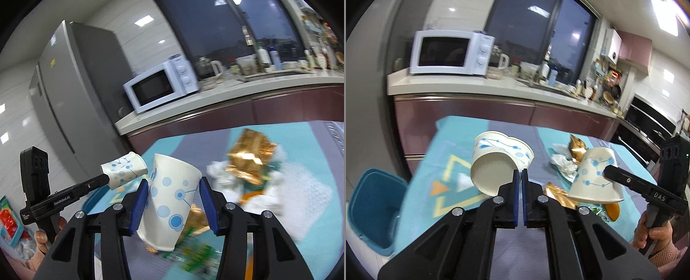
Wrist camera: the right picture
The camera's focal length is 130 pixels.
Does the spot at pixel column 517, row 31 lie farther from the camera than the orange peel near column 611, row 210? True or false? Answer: true
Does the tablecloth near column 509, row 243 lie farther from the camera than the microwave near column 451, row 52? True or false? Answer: false
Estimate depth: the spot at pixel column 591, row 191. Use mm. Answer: 146 millimeters
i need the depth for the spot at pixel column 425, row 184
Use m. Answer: 0.174 meters
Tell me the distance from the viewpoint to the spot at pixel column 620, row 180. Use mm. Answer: 127 millimeters
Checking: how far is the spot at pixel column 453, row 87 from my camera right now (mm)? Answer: 467 millimeters
